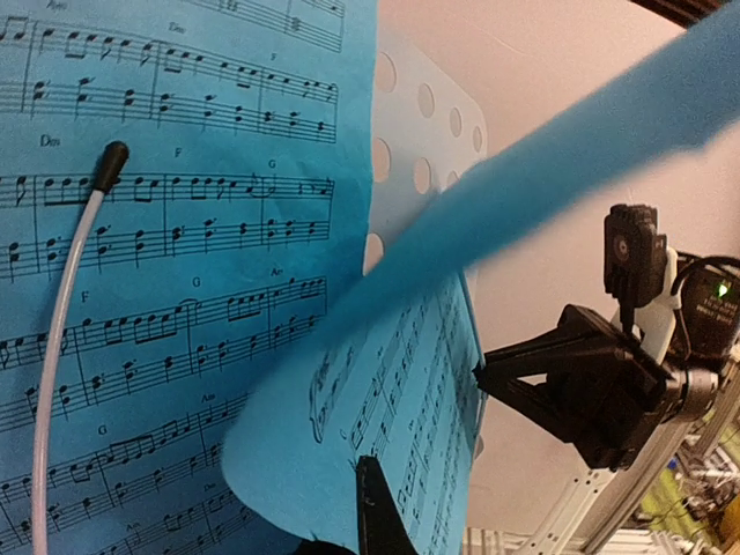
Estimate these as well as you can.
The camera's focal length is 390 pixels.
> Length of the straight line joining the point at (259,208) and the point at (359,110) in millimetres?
60mm
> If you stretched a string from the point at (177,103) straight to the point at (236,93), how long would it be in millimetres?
19mm
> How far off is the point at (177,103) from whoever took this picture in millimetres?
85mm
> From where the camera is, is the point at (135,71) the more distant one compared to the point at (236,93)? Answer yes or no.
no
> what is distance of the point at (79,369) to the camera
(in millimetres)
74mm
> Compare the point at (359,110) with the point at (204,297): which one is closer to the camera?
the point at (204,297)
